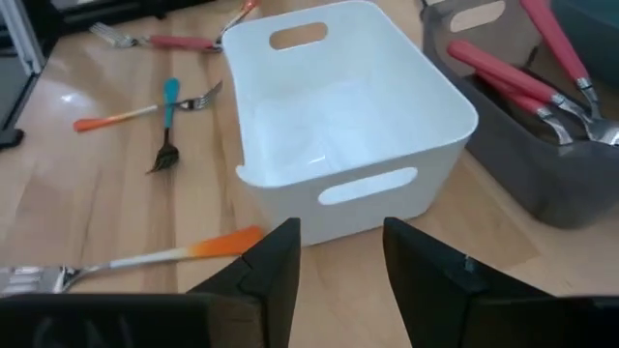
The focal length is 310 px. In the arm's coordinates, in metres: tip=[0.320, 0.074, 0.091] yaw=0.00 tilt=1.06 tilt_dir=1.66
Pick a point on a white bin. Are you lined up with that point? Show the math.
White bin: pixel (338, 127)
Going straight down, the gripper lands at: (355, 314)
Gap right in the image ≈ -0.001 m
Gap up in the image ≈ 0.165 m
Image right, in the arm's axes = (cos(yaw), sin(yaw)) = (cos(0.00), sin(0.00)) = (1.000, 0.000)
Image up, in the arm's axes = (-sin(yaw), cos(yaw)) = (0.000, 1.000)
Move = gap right × image right + gap up × image up = -0.001 × (1.000, 0.000) + 0.165 × (0.000, 1.000) = (-0.001, 0.165) m
Goal = tip + move = (0.320, 0.074) + (-0.001, 0.165) = (0.319, 0.239) m
Distance to move = √((-0.001)² + 0.165²) = 0.165 m
Lined up (within 0.02 m)? 0.165 ≥ 0.02, so no
